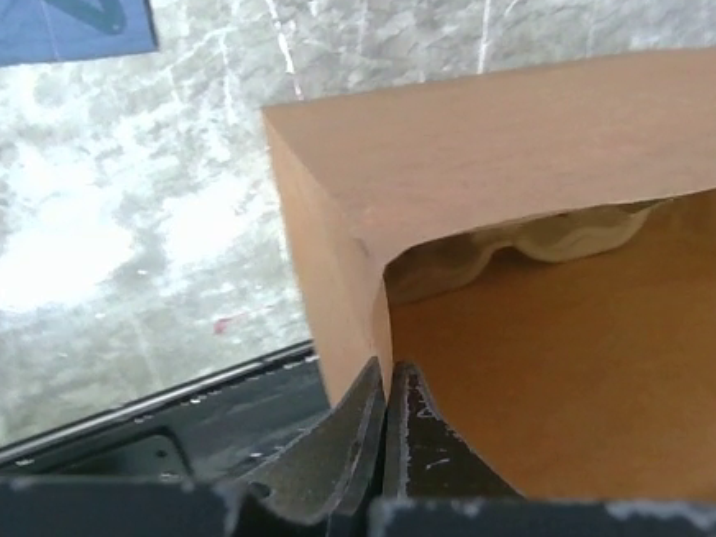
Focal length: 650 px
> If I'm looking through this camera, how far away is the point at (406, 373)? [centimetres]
12.9 centimetres.
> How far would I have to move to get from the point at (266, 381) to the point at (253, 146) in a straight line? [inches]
6.3 inches.
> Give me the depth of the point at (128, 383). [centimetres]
43.1 centimetres.
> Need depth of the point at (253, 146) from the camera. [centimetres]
39.8 centimetres.
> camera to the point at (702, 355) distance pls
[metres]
0.277 metres.
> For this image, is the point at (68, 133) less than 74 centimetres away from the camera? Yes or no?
Yes.
